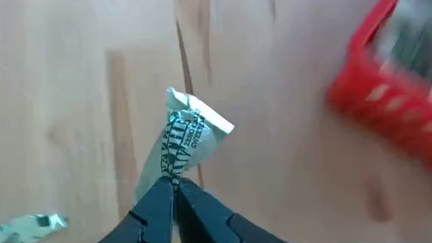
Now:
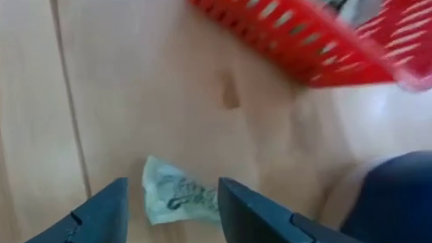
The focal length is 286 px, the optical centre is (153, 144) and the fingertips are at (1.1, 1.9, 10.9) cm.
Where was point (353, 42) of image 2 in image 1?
out of view
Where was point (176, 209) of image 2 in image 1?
out of view
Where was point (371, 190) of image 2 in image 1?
out of view
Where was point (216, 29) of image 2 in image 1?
[358, 128]
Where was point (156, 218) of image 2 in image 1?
out of view
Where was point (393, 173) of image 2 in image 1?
out of view
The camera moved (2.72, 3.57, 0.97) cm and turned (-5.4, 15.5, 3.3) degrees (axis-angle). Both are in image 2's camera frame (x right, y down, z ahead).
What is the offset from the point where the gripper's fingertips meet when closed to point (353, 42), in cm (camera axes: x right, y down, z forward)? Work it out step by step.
In image 1: out of view, so can't triangulate
Depth ≈ 10.0 cm
Right of the camera = (x - centre x) × depth / focal length = (353 - 153) × 10.0 / 286 = 7.0 cm
Down from the camera = (y - centre y) × depth / focal length = (42 - 144) × 10.0 / 286 = -3.6 cm
From the fingertips = (right, down, depth) - fingertips = (7.0, -3.6, 10.0) - (1.1, 1.9, 10.9) = (5.9, -5.5, -0.9) cm
Is that point where the fingertips would close? no
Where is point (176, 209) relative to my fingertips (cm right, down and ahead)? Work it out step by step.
In image 1: out of view, so can't triangulate
Depth ≈ 13.3 cm
Right of the camera = (x - centre x) × depth / focal length = (176 - 153) × 13.3 / 286 = 1.1 cm
Down from the camera = (y - centre y) × depth / focal length = (209 - 144) × 13.3 / 286 = 3.0 cm
From the fingertips = (right, down, depth) - fingertips = (1.1, 3.0, 13.3) - (1.1, 1.9, 10.9) = (0.0, 1.1, 2.4) cm
Is that point where the fingertips would close? no
